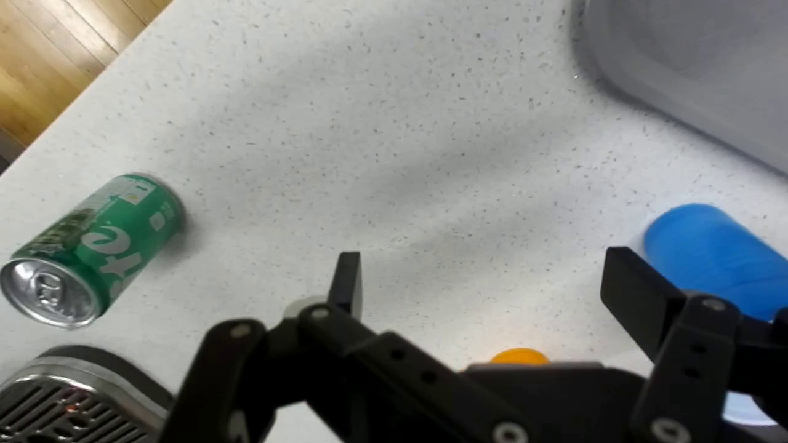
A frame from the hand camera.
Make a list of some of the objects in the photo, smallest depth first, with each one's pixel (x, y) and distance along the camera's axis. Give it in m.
- green soda can: [71, 273], 0.245 m
- gray plastic tray: [719, 67], 0.260 m
- blue plastic cup: [700, 248], 0.276 m
- orange round object: [522, 356], 0.398 m
- black metal drip tray: [75, 394], 0.414 m

